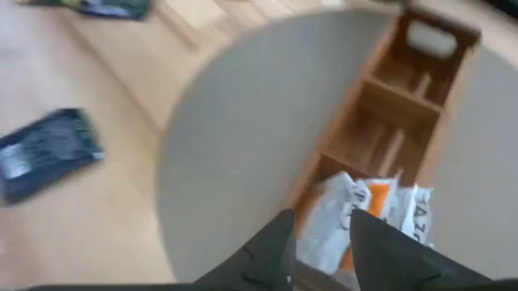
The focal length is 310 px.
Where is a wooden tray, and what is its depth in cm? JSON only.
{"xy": [384, 137], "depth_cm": 26.6}
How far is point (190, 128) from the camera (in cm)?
27.0
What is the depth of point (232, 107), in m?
0.282
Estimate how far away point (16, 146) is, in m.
0.247
